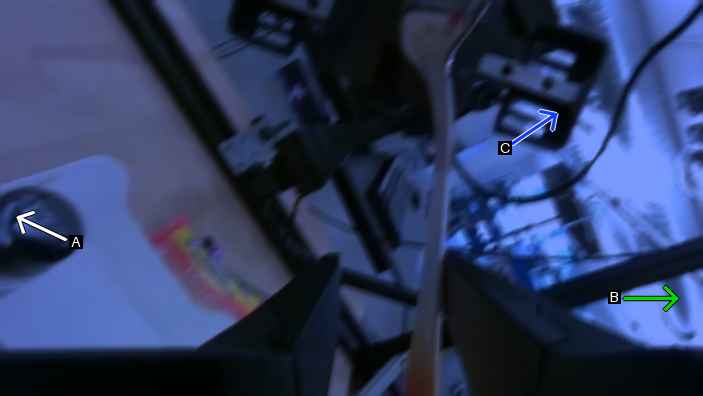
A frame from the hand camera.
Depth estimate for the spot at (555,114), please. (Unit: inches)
7.4 inches.

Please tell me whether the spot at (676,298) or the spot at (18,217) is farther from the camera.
The spot at (676,298).

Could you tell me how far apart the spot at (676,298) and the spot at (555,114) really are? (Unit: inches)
204.8 inches.

